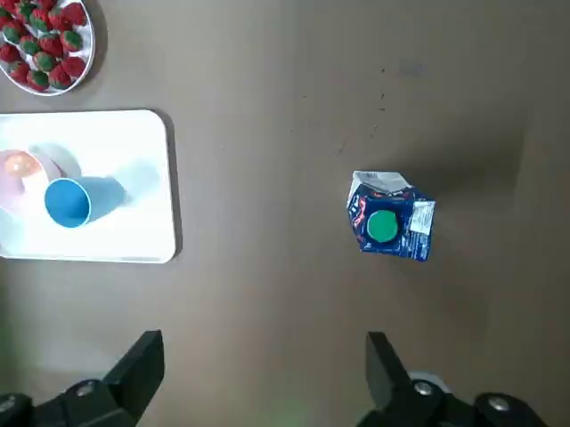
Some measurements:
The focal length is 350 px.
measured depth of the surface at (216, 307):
63 cm.
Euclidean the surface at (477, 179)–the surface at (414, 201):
23 cm.
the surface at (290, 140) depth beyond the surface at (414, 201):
18 cm.
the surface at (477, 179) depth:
53 cm.
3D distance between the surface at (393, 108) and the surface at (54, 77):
54 cm.
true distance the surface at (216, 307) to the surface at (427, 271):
38 cm.
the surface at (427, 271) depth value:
57 cm.
